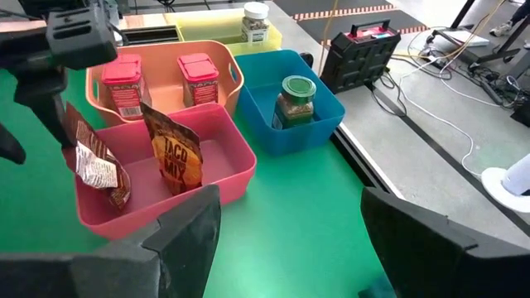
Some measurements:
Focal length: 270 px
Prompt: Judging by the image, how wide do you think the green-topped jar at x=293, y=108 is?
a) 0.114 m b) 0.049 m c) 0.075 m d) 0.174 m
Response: b

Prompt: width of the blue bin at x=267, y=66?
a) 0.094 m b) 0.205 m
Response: b

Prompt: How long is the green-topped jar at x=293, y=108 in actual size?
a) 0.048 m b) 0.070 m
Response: b

